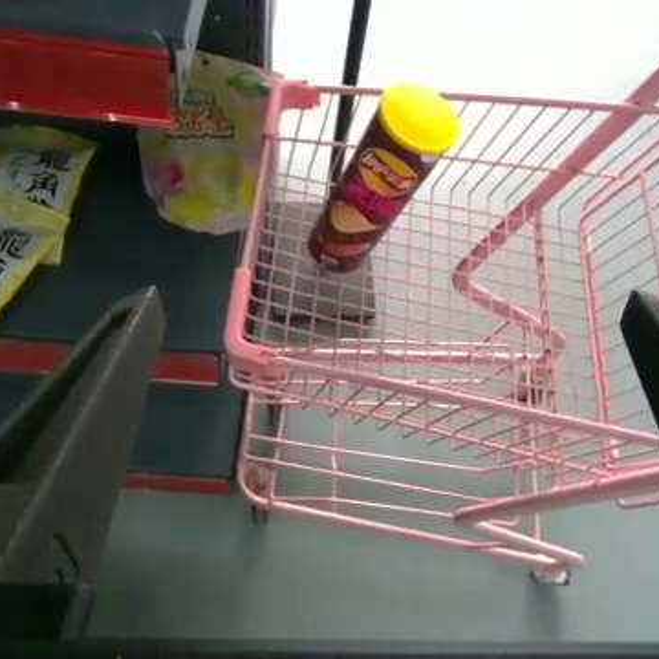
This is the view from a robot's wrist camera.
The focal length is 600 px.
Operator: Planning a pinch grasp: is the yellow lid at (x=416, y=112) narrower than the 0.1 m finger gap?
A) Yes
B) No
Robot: A)
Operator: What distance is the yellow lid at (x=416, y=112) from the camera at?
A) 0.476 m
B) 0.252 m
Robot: A)
